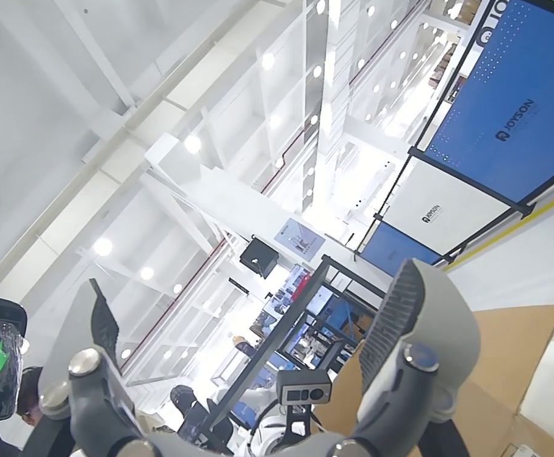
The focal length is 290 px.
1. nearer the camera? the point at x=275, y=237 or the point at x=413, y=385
The point at x=413, y=385.
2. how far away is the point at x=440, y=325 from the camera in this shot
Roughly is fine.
Roughly 8 cm.
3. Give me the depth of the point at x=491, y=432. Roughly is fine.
Roughly 28 cm.
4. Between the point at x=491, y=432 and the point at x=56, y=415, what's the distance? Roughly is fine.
Roughly 37 cm.
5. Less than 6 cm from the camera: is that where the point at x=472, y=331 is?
No.
